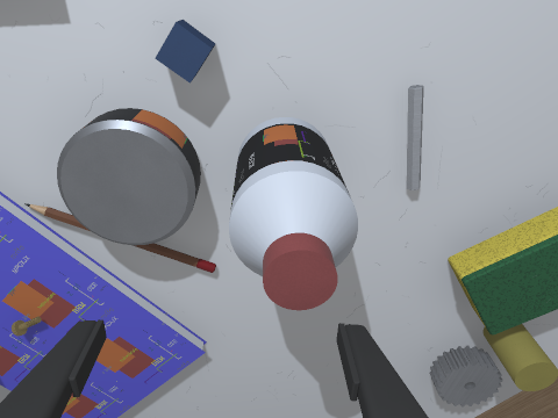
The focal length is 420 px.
pixel <249, 197> z distance from camera: 19.1 centimeters.
estimated 3D distance, the bolt at <23, 326> to pixel <542, 375>: 39.2 centimeters.
farther from camera (pixel <428, 353> vs the sponge at <536, 267>): Pixel <428, 353>.
depth to the can at <129, 177>: 24.8 centimeters.
the book at <13, 274> vs the block at <185, 50> farther: The book.
pixel <255, 373> to the bottle at <291, 213> depth separation: 19.7 centimeters.
